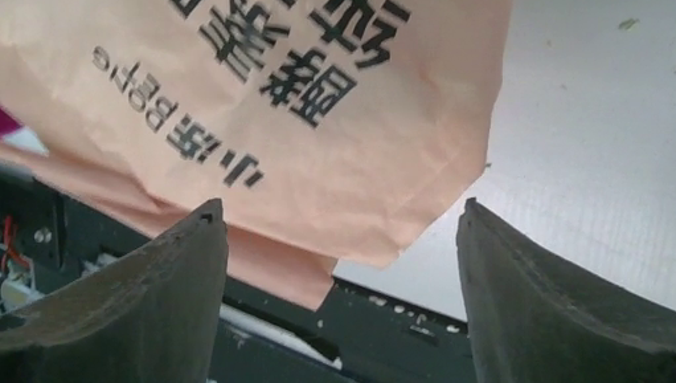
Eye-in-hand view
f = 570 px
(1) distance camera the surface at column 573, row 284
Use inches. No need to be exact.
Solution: 4 in
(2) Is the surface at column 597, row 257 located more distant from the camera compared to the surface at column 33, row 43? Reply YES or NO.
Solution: YES
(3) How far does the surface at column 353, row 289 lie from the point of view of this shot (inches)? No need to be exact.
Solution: 14 in
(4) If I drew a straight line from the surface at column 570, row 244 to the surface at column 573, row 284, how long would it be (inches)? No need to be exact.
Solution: 8 in
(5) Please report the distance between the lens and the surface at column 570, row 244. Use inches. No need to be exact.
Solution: 11 in
